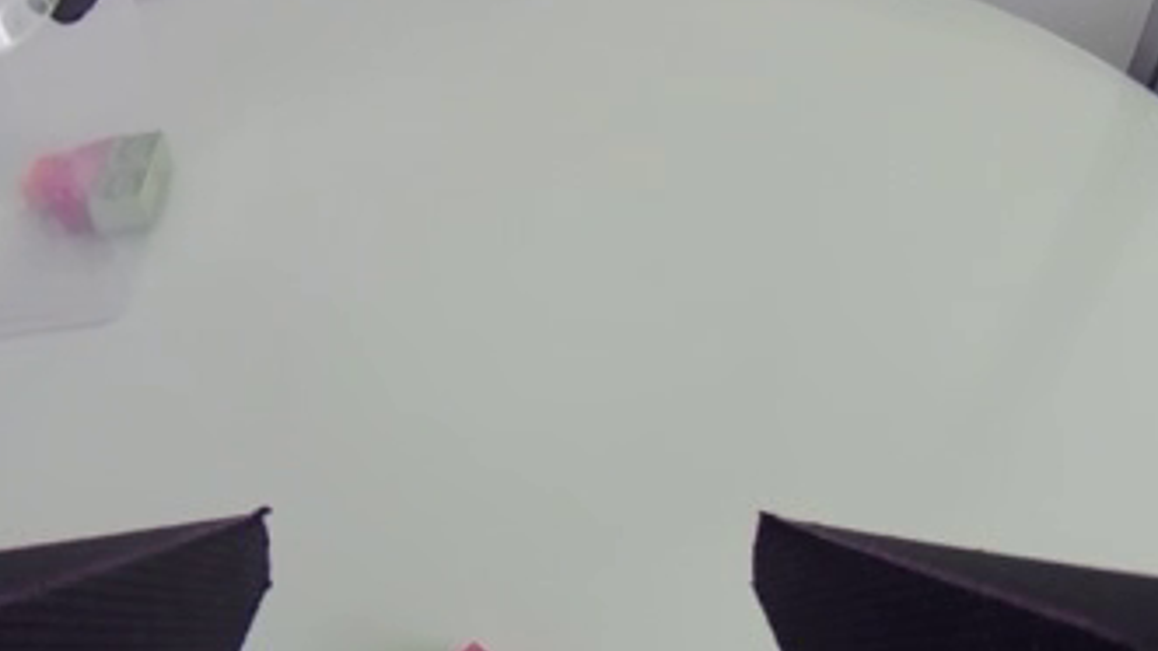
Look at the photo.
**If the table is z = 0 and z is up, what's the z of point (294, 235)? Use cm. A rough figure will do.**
About 0 cm

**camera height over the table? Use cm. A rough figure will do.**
About 26 cm

